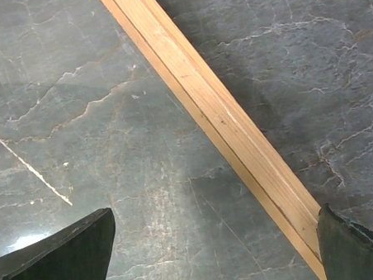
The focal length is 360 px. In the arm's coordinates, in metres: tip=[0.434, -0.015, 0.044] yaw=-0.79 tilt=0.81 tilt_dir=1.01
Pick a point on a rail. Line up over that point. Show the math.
Rail: pixel (216, 116)
Going straight down, the gripper lands at: (231, 201)
Error right in the picture ≈ -0.003 m
Error up in the picture ≈ 0.042 m
Picture right, in the arm's axes = (cos(yaw), sin(yaw)) = (cos(-0.79), sin(-0.79)) = (0.704, -0.710)
Picture up, in the arm's axes = (-sin(yaw), cos(yaw)) = (0.710, 0.704)
Move = error right × picture right + error up × picture up = -0.003 × (0.704, -0.710) + 0.042 × (0.710, 0.704) = (0.028, 0.032) m
Target = tip + move = (0.434, -0.015) + (0.028, 0.032) = (0.462, 0.017) m
Distance to move = √(0.028² + 0.032²) = 0.043 m
Lined up before moving (within 0.02 m)? 0.043 ≥ 0.02, so no
